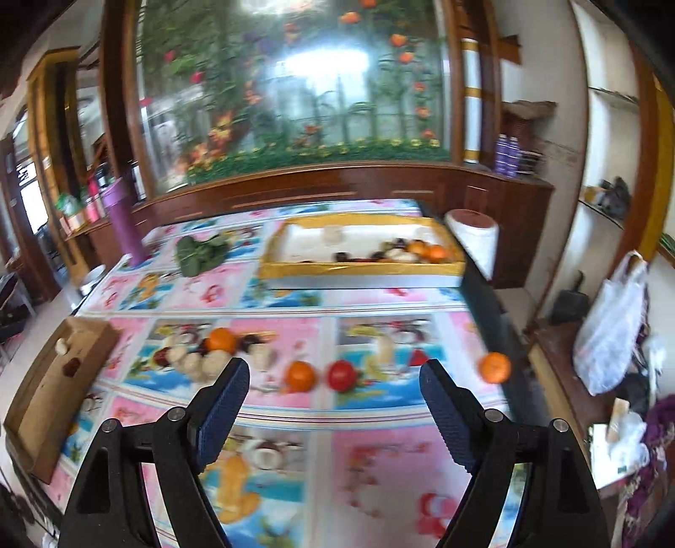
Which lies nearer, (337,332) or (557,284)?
(337,332)

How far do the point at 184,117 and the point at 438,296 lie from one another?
1.535m

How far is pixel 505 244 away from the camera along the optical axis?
122.7 cm

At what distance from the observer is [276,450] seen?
7.76 inches

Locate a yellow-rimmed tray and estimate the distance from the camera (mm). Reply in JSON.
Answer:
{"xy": [358, 269], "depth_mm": 341}

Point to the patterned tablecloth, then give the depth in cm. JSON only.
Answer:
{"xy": [371, 463], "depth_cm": 18.3}

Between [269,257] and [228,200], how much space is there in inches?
43.05

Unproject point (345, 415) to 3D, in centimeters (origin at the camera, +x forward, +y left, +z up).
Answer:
(22.4, -1.1, -11.7)

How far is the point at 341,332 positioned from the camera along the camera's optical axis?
308mm

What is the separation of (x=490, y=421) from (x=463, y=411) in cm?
1.0

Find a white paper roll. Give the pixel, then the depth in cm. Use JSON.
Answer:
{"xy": [474, 236], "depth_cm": 100.4}

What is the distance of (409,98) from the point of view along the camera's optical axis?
1.021 metres

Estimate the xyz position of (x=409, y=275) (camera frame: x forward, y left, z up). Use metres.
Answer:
(0.343, -0.103, 0.021)

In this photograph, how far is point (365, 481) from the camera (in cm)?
17.0

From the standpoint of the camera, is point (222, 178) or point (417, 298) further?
point (222, 178)

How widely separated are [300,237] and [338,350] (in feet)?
0.923

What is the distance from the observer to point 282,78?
3.115 ft

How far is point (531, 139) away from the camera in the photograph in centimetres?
95.5

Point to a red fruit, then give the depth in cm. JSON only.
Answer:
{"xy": [342, 374], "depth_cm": 23.5}

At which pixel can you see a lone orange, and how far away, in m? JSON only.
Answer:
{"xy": [494, 366], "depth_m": 0.215}

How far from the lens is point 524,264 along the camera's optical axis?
1305 mm

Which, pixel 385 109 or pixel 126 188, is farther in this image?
pixel 126 188
